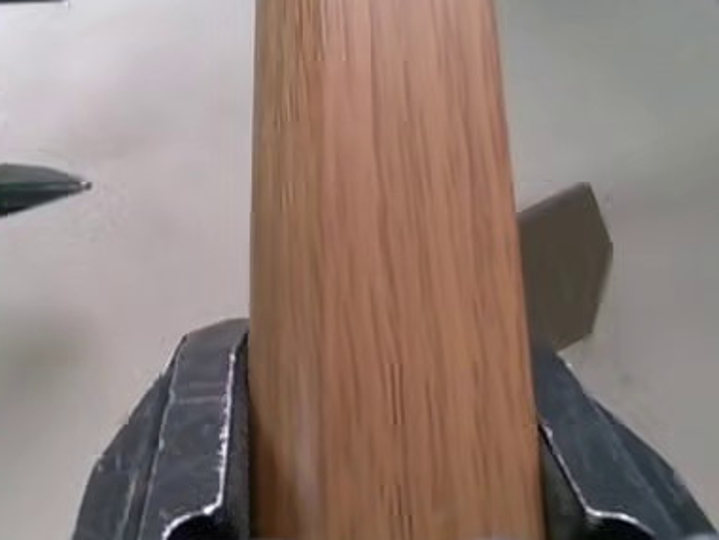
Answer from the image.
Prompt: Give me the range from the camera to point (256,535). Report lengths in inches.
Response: 2.6 inches

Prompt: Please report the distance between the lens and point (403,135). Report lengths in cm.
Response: 7.5 centimetres

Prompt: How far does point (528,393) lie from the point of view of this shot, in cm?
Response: 6.9 centimetres

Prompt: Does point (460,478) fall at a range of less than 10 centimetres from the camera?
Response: Yes

